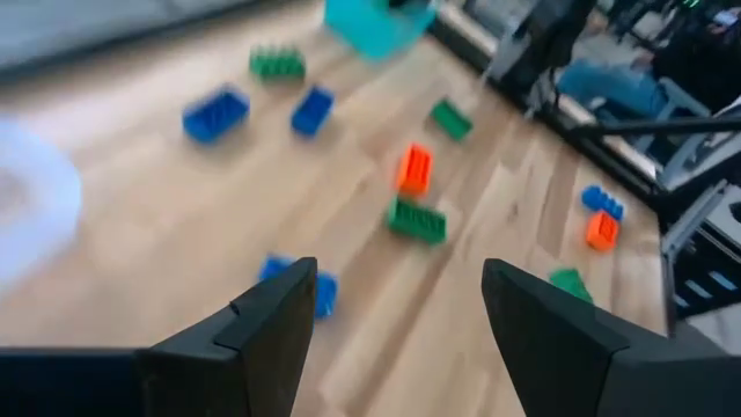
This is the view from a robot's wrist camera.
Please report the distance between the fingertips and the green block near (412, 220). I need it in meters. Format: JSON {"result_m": 0.299}
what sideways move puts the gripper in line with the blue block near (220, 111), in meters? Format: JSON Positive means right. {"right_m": -0.165}
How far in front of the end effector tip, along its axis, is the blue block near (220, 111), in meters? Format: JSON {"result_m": 0.292}
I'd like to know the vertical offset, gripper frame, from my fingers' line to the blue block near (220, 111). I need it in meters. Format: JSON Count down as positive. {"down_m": -0.022}
